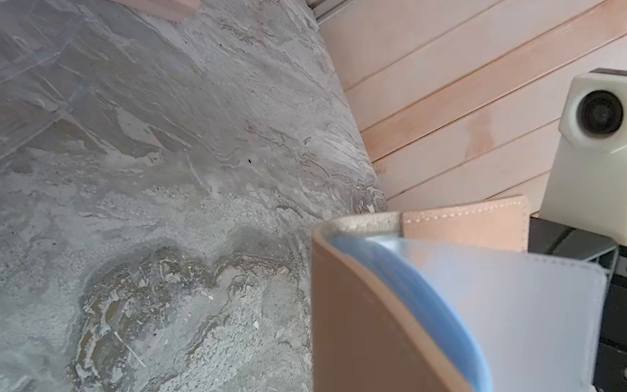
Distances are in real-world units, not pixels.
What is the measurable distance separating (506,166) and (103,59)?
0.55 metres

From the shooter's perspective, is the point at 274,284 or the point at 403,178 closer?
the point at 274,284

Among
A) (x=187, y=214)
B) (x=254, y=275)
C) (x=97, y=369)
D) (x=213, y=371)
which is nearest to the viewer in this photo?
(x=97, y=369)

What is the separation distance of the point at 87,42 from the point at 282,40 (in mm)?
290

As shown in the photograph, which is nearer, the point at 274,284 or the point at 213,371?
the point at 213,371

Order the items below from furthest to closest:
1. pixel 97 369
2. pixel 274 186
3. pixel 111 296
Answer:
pixel 274 186
pixel 111 296
pixel 97 369

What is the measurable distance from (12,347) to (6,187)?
0.08m

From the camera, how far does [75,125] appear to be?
0.33m

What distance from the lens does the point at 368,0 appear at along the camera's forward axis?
76.0cm

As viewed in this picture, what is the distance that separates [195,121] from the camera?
16.43 inches

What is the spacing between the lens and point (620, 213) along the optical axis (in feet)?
0.62

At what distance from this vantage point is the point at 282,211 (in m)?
0.47

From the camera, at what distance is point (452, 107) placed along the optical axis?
712mm

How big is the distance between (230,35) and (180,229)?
0.24m

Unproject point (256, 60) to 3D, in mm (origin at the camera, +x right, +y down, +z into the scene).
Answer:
(-55, -139, 539)

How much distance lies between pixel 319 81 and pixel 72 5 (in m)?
0.35

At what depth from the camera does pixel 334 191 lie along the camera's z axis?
0.57 metres

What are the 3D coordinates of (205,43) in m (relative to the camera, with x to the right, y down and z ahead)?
(-0.093, -0.133, 0.472)

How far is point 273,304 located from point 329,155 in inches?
9.58

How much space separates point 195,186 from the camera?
1.268 feet

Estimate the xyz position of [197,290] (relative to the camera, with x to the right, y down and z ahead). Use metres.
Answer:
(-0.078, 0.065, 0.346)

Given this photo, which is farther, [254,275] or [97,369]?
[254,275]

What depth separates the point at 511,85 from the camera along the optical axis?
26.15 inches
